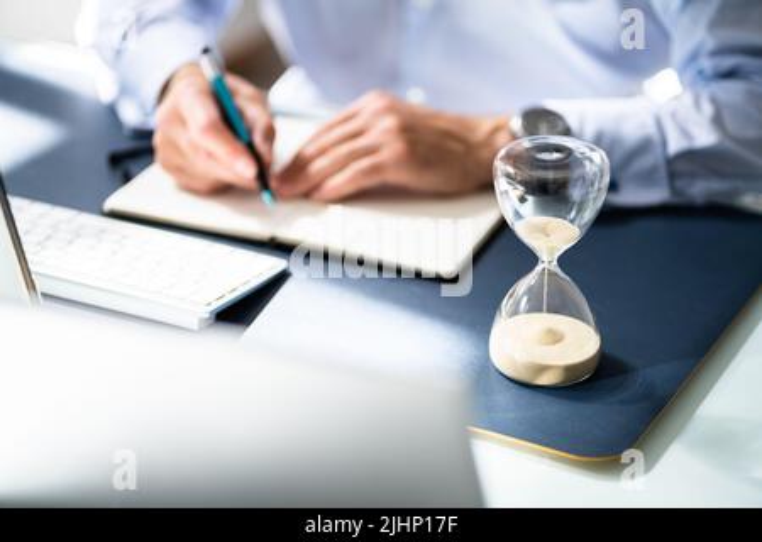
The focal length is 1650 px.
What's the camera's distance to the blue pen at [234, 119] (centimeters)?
about 115.7 cm
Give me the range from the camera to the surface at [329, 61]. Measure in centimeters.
about 146.9 cm
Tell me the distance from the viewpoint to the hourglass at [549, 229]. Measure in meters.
about 0.952 m
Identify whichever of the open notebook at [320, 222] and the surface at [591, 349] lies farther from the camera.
the open notebook at [320, 222]
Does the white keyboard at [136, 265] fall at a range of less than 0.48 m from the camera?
no
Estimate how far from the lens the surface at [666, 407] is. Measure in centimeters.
about 94.6 cm
